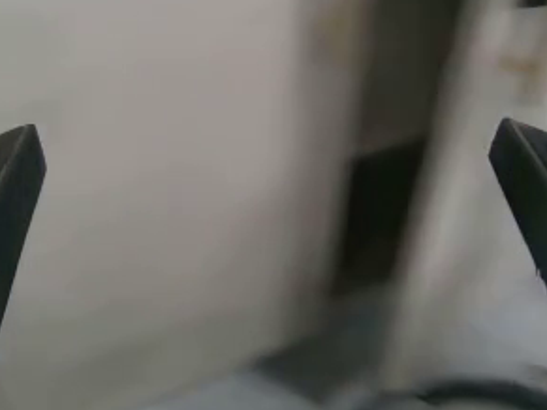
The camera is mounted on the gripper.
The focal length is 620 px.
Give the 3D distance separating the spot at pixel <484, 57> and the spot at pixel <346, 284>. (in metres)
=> 0.413 m.
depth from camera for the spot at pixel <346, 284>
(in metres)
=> 0.868 m.
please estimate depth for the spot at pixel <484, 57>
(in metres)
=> 0.539 m.
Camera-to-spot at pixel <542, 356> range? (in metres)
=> 0.966 m.
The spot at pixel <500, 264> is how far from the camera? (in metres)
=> 0.887 m.
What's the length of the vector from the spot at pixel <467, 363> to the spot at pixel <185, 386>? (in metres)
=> 0.416 m.
